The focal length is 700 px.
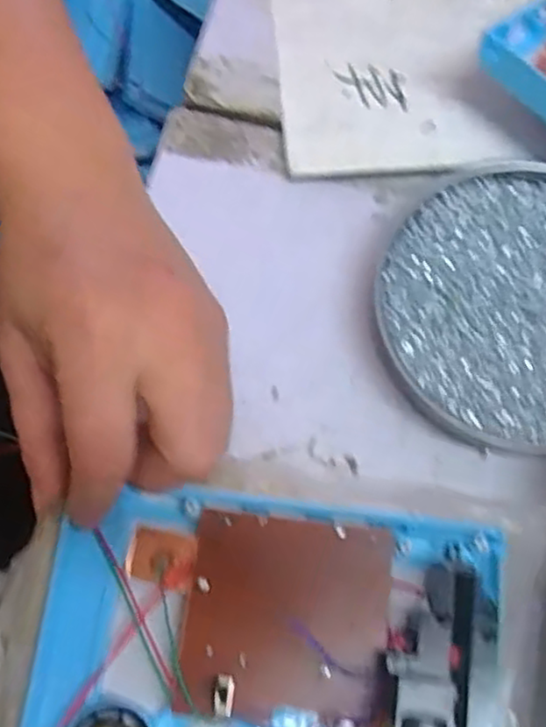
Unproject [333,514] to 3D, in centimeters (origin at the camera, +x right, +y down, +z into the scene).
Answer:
(2.3, 5.8, 26.0)

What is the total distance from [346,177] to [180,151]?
0.085m

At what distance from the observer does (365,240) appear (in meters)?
0.355

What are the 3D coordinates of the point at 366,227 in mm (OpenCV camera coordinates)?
(47, -65, 357)

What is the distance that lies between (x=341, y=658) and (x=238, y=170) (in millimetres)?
241

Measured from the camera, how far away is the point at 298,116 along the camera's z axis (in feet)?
1.201

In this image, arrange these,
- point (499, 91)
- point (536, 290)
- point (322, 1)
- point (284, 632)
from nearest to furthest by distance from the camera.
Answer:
point (284, 632), point (536, 290), point (499, 91), point (322, 1)

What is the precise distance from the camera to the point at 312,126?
364mm

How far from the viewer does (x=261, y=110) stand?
372 mm

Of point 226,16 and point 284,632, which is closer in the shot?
point 284,632

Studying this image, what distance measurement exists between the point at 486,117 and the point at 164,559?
0.266m

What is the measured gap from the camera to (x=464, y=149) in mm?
356

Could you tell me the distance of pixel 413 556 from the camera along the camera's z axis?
258 mm

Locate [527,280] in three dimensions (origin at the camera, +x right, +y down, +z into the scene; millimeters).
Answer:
(118, -37, 327)

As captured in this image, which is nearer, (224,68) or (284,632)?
(284,632)

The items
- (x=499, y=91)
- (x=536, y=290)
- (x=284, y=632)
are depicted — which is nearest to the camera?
(x=284, y=632)

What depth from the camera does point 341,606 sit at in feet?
0.810

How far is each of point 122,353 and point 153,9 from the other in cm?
64.9

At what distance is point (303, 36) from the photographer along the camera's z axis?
0.390 m

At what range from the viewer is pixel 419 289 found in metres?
0.324

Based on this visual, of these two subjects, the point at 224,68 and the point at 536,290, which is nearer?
the point at 536,290

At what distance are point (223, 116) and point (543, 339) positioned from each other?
0.194 m

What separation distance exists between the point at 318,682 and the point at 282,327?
0.163 metres
